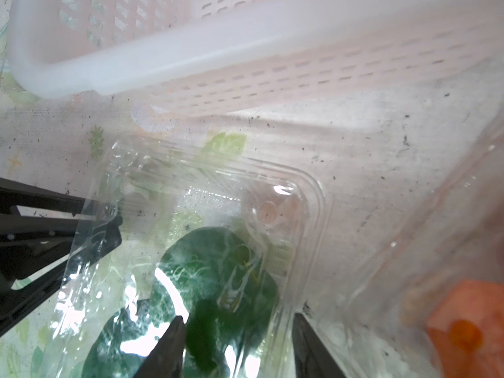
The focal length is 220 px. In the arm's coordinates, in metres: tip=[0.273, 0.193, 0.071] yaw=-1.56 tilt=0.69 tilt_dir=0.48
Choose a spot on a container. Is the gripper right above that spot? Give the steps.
Container: pixel (209, 54)
Going straight down, the gripper lands at: (249, 310)
Error right in the image ≈ 0.000 m
Error up in the image ≈ 0.094 m
Image right, in the arm's axes = (cos(yaw), sin(yaw)) = (cos(-1.56), sin(-1.56)) = (0.011, -1.000)
Image up, in the arm's axes = (-sin(yaw), cos(yaw)) = (1.000, 0.011)
Move = error right * image right + error up * image up = 0.000 * (0.011, -1.000) + 0.094 * (1.000, 0.011) = (0.094, 0.001) m
Target = tip + move = (0.273, 0.193) + (0.094, 0.001) = (0.367, 0.194) m
Length of the move = sqrt(0.094^2 + 0.001^2) = 0.094 m
Lined up (within 0.02 m)? 0.094 >= 0.02, so no
